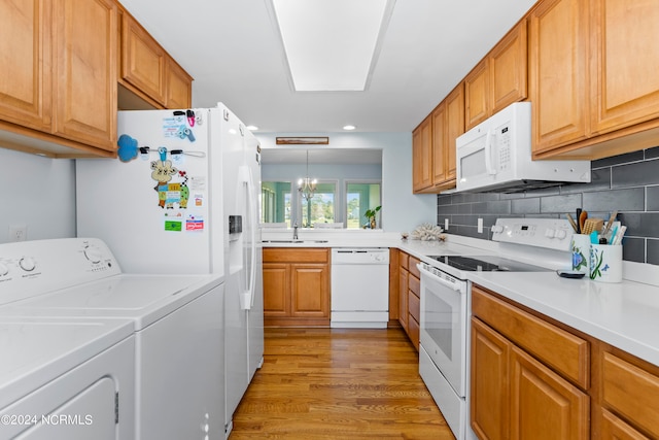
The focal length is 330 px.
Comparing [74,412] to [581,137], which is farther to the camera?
[581,137]

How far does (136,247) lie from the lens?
1668 millimetres

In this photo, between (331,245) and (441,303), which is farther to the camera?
(331,245)

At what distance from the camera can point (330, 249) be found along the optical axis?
3439mm

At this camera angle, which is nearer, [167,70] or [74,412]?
[74,412]

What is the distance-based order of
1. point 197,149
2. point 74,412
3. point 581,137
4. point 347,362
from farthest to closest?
point 347,362 > point 197,149 > point 581,137 > point 74,412

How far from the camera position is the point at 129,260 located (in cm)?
167

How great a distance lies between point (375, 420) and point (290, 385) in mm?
634

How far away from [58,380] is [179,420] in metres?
0.66

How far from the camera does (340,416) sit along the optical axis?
1.91m

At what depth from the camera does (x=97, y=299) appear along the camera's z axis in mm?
1140

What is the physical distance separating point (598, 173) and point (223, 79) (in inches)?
91.9

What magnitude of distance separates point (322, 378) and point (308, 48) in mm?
2324

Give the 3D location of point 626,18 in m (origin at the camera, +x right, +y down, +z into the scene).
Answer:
(1.00, -0.68, 1.11)

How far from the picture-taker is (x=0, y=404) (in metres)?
0.56

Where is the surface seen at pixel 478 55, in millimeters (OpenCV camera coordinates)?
(906, -1003, 2010)

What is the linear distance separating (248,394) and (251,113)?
2.38 meters

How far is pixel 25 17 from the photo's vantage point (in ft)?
3.67

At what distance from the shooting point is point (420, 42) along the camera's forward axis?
1856 millimetres

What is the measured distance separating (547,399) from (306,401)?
1.42 meters

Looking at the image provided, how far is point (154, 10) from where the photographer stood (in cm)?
161

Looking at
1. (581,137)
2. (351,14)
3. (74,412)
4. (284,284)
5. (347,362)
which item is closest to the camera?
(74,412)

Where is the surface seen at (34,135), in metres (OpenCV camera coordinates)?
(-1.06, -0.30, 1.18)
